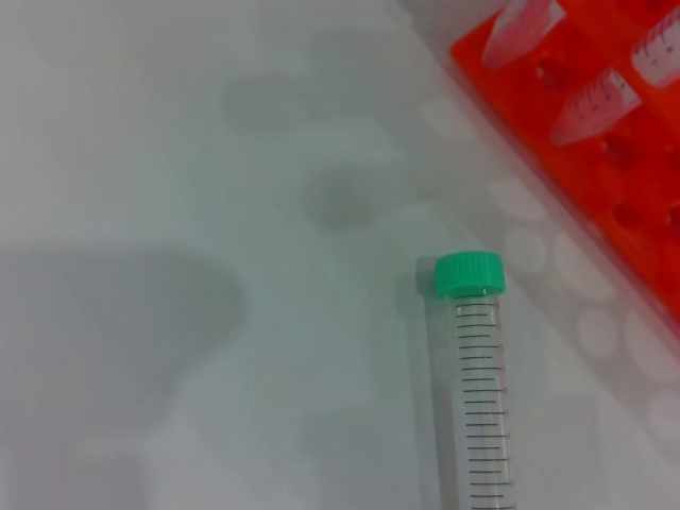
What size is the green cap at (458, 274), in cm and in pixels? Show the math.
Actual size ≈ 2.0 cm
Opposite edges: (434, 276), (503, 271)
Apparent size = √((503 - 434)² + (276 - 271)²) = 69 px
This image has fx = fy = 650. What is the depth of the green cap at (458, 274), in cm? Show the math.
Distance from the camera = focal length × actual size / apparent size = 650 × 2.0 / 69 = 18.8 cm
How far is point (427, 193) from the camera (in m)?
0.210
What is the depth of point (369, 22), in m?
0.222
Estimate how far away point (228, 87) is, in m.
0.197
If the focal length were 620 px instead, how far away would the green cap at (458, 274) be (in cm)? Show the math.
Distance from the camera = focal length × actual size / apparent size = 620 × 2.0 / 69 = 18.0 cm
